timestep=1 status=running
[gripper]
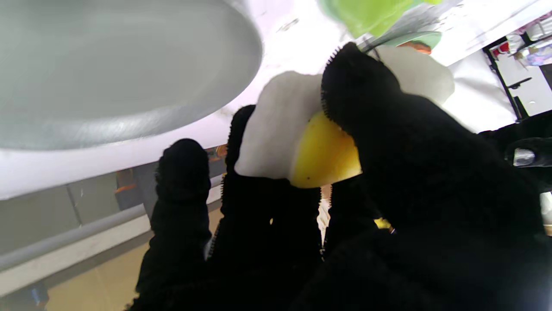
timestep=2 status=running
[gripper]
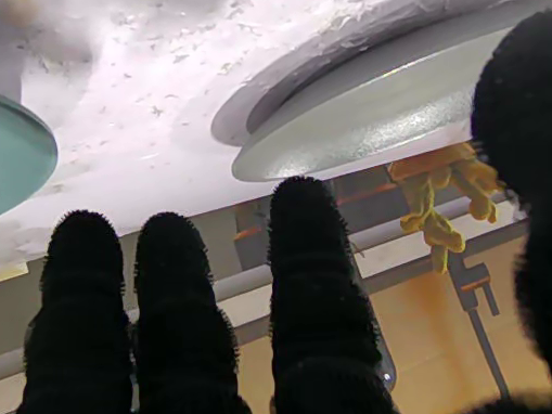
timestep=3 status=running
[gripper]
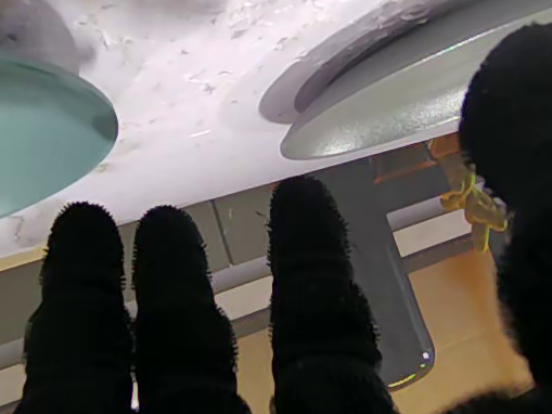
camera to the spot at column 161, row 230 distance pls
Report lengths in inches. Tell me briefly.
Its depth is about 5.4 inches.
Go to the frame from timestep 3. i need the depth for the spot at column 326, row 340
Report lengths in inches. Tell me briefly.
The depth is 4.8 inches.
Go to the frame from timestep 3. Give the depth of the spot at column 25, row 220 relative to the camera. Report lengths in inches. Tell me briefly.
I'd say 12.5 inches.
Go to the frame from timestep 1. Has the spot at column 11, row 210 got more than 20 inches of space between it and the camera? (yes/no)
No
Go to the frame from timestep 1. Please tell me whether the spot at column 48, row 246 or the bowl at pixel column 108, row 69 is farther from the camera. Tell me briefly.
The spot at column 48, row 246 sits farther back.
